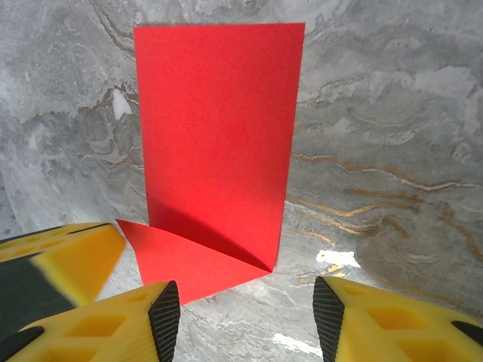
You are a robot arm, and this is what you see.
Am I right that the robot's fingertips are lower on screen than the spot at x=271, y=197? yes
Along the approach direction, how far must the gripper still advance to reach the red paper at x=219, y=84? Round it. around 0.06 meters
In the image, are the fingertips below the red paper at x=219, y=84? yes
